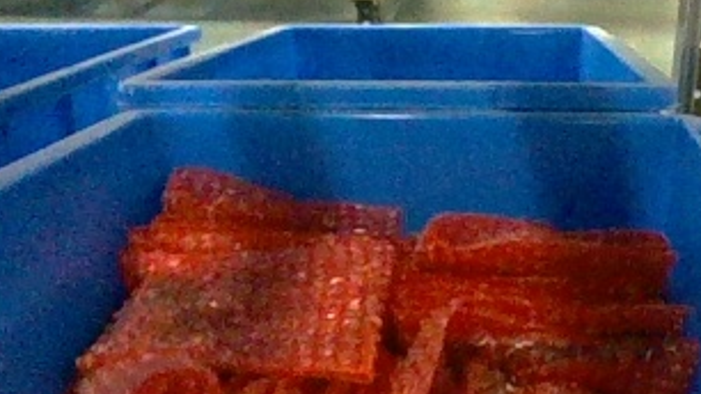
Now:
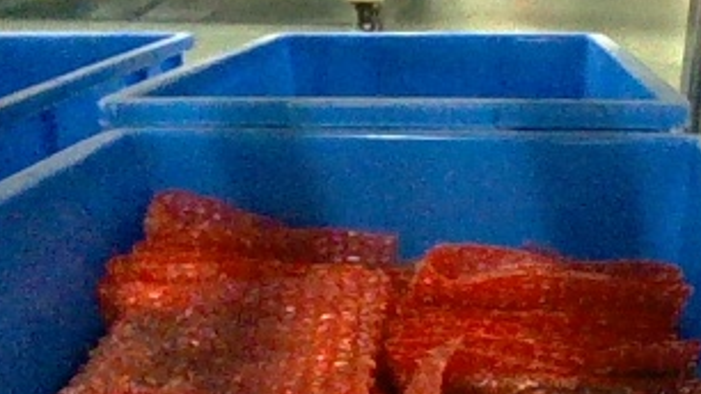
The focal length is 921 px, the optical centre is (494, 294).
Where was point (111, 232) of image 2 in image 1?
[131, 205]
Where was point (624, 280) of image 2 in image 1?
[614, 247]
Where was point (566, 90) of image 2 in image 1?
[561, 75]
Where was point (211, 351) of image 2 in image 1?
[229, 312]
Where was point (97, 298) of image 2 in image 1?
[120, 265]
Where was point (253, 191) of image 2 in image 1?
[264, 168]
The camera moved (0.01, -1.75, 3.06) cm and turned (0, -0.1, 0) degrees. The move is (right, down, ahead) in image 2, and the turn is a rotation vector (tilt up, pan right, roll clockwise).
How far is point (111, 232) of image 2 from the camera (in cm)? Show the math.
Match in image 1: (131, 205)
Lens distortion: small
With the camera's turn undone = (131, 205) rotated by (0, 0.1, 0) degrees = (133, 205)
Parallax in y = 205 − 232 = -27 px
Pixels from centre = 205 − 294 = -89 px
Depth = (focal length × move down − pixels from centre × move ahead) / parallax = (921 × (-1.75) − (-89) × 3.06) / (-27) = (-1611.75 − (-272.34)) / (-27) = -1339.41 / (-27) = 49.6 cm
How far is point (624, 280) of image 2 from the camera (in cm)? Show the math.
Match in image 1: (614, 247)
Lens distortion: small
With the camera's turn undone = (614, 247) rotated by (0, 0.1, 0) degrees = (616, 247)
Parallax in y = 247 − 280 = -33 px
Pixels from centre = 247 − 294 = -47 px
Depth = (focal length × move down − pixels from centre × move ahead) / parallax = (921 × (-1.75) − (-47) × 3.06) / (-33) = (-1611.75 − (-143.82)) / (-33) = -1467.93 / (-33) = 44.5 cm
